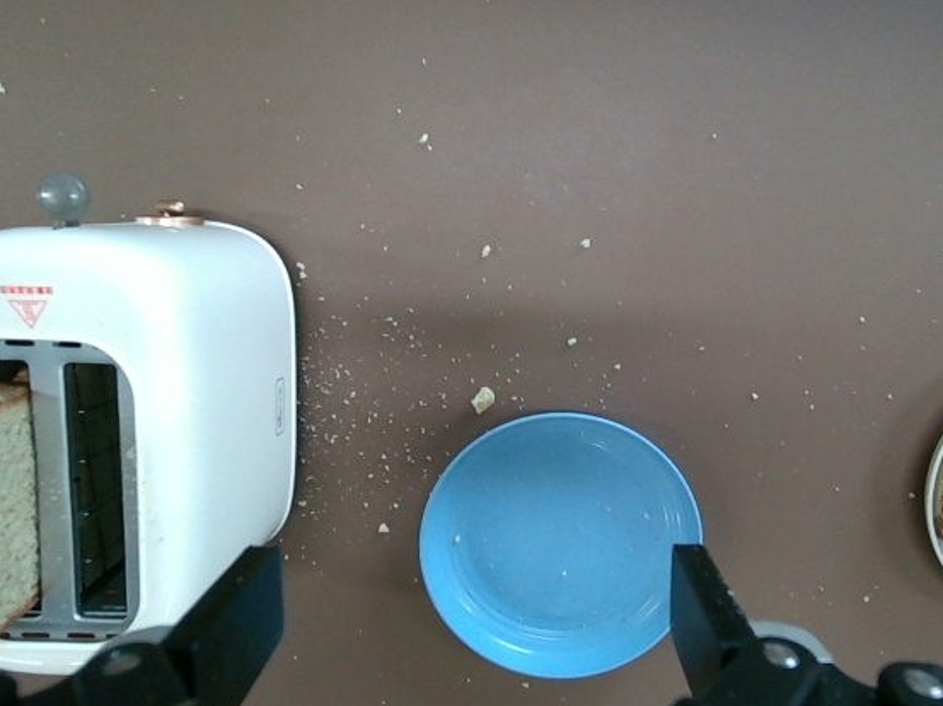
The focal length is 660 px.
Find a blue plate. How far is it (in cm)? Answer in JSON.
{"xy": [555, 519], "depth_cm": 47.5}
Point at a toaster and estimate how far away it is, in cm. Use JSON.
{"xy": [149, 328], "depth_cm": 30.2}
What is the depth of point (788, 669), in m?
0.099
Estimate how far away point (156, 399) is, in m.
0.305
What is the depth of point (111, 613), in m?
0.325
